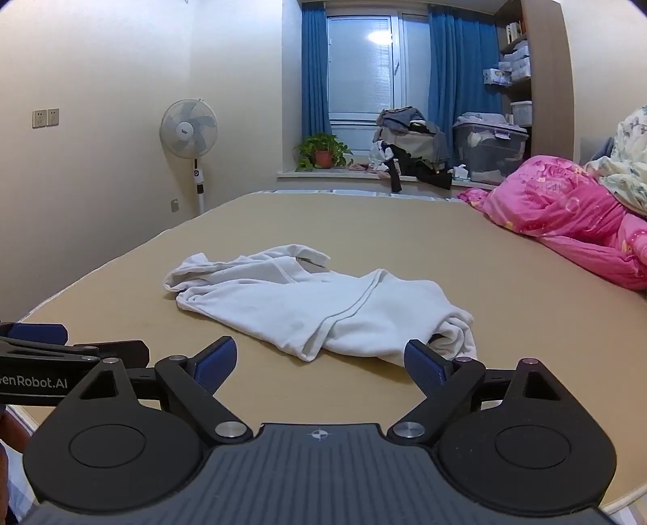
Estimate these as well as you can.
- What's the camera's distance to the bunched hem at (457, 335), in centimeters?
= 33.0
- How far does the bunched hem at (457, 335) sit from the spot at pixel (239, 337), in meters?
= 0.288
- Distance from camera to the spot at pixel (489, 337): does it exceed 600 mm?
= no
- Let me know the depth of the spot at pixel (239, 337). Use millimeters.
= 408
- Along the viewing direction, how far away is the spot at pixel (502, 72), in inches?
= 71.5
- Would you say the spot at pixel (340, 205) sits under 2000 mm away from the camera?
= yes
